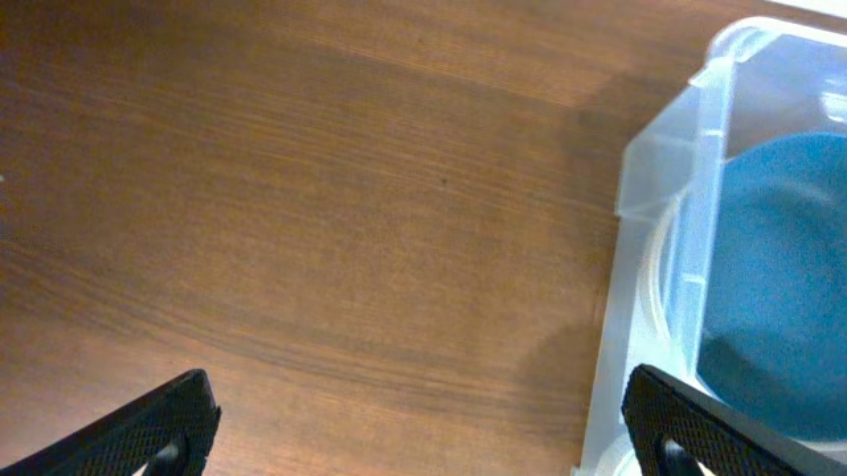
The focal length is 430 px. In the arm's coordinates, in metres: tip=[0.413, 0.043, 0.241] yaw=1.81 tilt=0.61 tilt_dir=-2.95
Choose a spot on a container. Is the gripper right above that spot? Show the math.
Container: at (765, 93)
Spot straight below the gripper: (412, 330)
Offset right in the picture ≈ 0.239 m
Offset up in the picture ≈ 0.165 m
Picture right, in the arm's axes = (cos(yaw), sin(yaw)) = (cos(1.81), sin(1.81)) = (-0.237, 0.972)
Picture up, in the arm's axes = (-sin(yaw), cos(yaw)) = (-0.972, -0.237)
Move = offset right × picture right + offset up × picture up = 0.239 × (-0.237, 0.972) + 0.165 × (-0.972, -0.237) = (-0.217, 0.193) m
Target = tip + move = (0.413, 0.043) + (-0.217, 0.193) = (0.196, 0.236) m
Length of the move = √((-0.217)² + 0.193²) = 0.290 m
Lined up (within 0.02 m)? 0.290 ≥ 0.02, so no
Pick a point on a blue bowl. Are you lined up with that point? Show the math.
Blue bowl: at (772, 368)
Spot straight below the gripper: (412, 330)
Offset right in the picture ≈ 0.273 m
Offset up in the picture ≈ -0.025 m
Picture right, in the arm's axes = (cos(yaw), sin(yaw)) = (cos(1.81), sin(1.81)) = (-0.237, 0.972)
Picture up, in the arm's axes = (-sin(yaw), cos(yaw)) = (-0.972, -0.237)
Move = offset right × picture right + offset up × picture up = 0.273 × (-0.237, 0.972) + (-0.025) × (-0.972, -0.237) = (-0.040, 0.271) m
Target = tip + move = (0.413, 0.043) + (-0.040, 0.271) = (0.373, 0.314) m
Length of the move = √((-0.040)² + 0.271²) = 0.274 m
Lined up (within 0.02 m)? 0.274 ≥ 0.02, so no
